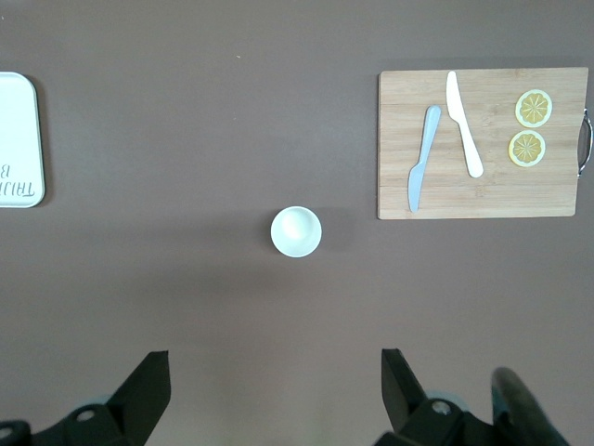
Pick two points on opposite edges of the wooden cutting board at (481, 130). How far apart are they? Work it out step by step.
True size ≈ 24.3 cm
Endpoints: (481, 68), (483, 217)
Size in pixels = √((483 − 481)² + (217 − 68)²) = 149 px
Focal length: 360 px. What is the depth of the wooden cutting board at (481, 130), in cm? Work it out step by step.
Depth = focal length × true size ÷ size in pixels = 360 × 24.3 ÷ 149 = 58.7 cm
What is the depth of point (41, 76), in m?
0.59
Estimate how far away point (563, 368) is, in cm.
65.7
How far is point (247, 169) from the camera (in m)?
0.61
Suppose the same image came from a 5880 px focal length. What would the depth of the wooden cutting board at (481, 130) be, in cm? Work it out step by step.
Depth = focal length × true size ÷ size in pixels = 5880 × 24.3 ÷ 149 = 959.0 cm
